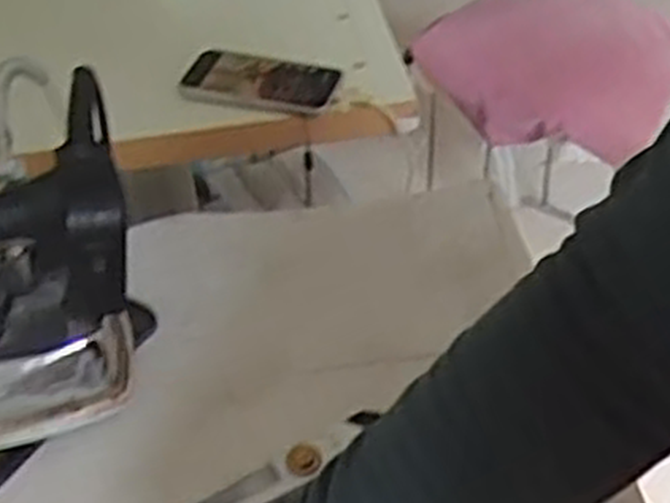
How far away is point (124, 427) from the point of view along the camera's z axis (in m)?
0.590

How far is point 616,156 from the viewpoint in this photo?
1.537 meters

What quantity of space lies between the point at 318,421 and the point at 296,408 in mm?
16

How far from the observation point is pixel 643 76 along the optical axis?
1.570 meters

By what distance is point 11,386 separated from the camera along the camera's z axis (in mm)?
576

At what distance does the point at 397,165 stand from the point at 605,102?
0.324 meters

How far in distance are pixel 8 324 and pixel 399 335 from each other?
243 millimetres

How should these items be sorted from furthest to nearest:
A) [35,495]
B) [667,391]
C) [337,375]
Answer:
[337,375] → [35,495] → [667,391]

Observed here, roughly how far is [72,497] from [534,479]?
27.8 centimetres

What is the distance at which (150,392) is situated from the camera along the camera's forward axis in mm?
603

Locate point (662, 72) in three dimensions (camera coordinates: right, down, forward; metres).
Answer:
(0.517, -0.283, 1.597)

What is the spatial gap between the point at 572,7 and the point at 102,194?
124.5 centimetres

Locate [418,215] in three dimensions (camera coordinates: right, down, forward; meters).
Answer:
(0.059, -0.026, 0.723)

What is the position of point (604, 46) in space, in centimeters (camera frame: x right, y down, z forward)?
(42.0, -32.0, 157.7)

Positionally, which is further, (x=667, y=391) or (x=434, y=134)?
(x=434, y=134)

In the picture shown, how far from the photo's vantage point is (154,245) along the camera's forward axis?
696mm

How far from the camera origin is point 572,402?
39.7 centimetres

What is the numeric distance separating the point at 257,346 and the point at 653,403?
0.303 m

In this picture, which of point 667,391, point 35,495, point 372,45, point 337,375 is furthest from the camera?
point 372,45

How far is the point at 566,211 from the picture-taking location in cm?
196.3

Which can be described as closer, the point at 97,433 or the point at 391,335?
the point at 97,433

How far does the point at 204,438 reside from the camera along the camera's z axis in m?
0.592

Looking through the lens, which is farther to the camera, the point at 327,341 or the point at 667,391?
the point at 327,341
